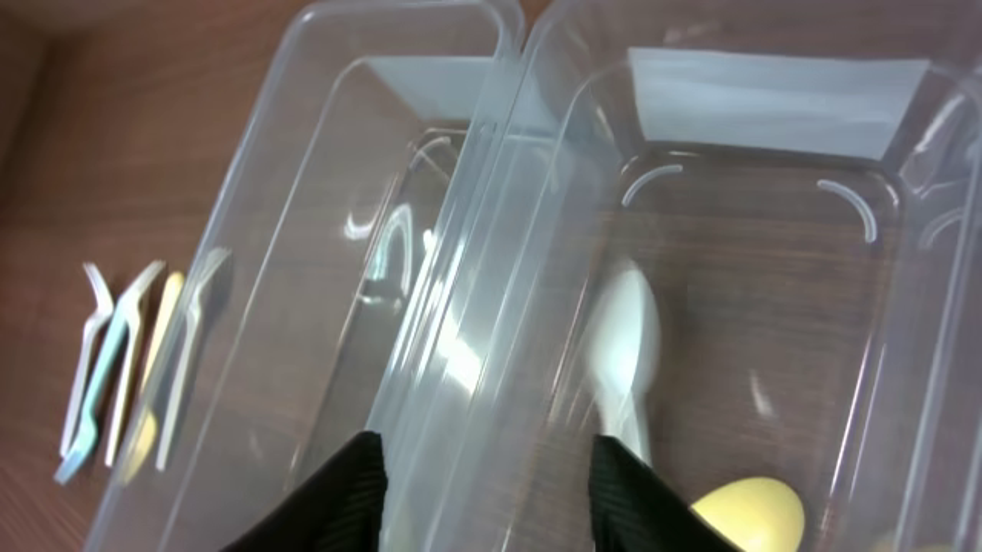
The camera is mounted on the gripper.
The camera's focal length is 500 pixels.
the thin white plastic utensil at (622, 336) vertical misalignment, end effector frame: down by 2 inches
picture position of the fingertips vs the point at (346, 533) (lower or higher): higher
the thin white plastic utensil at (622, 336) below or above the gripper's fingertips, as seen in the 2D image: above
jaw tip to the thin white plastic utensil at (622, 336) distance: 6 inches
